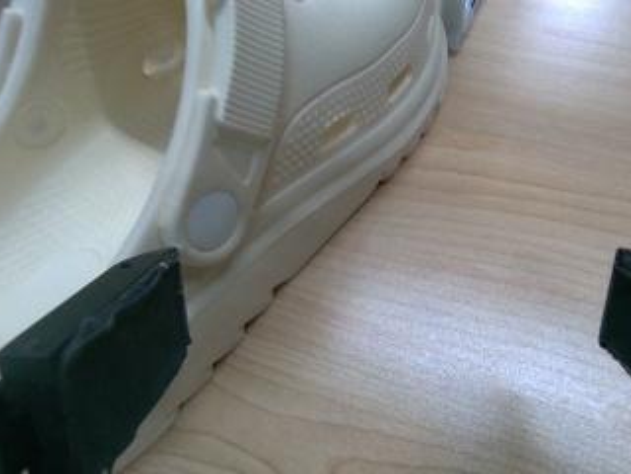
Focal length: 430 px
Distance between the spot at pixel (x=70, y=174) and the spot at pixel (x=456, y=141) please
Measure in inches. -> Roughly 5.9in in a straight line.
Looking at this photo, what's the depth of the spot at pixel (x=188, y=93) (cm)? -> 10.0cm or so.
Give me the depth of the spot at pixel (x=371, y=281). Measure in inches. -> Roughly 6.1in from the viewpoint.
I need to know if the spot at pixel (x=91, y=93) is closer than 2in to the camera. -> Nope.
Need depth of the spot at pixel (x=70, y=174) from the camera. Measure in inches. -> I'd estimate 6.1in.
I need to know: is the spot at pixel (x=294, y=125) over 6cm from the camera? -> Yep.
